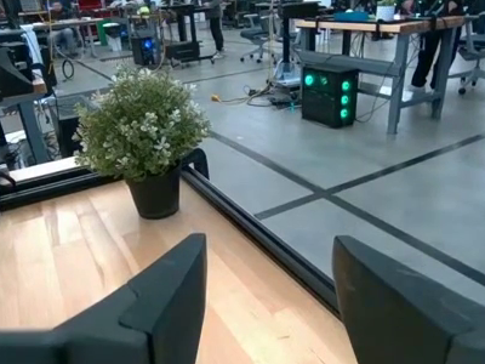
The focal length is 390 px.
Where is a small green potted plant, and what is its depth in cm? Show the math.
Location: (144, 124)
Opposite edges: (79, 116), (183, 157)
Span in the image = sqrt((183 - 79)^2 + (157 - 116)^2) = 112 px
True span: about 15.1 cm
Depth = focal length * true span / span in the image = 390 * 15.1 / 112 = 52.6 cm
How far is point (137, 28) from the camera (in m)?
5.264
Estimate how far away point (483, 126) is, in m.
3.207
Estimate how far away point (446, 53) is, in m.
3.295
